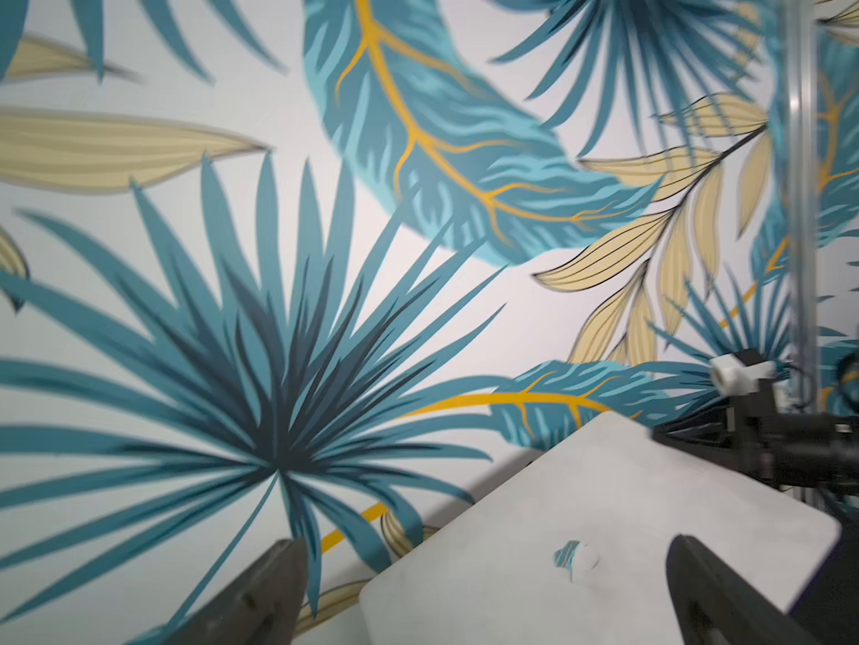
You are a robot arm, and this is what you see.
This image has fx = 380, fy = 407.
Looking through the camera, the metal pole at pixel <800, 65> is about 0.64 m away.
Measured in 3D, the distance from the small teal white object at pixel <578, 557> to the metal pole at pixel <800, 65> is 0.83 m.
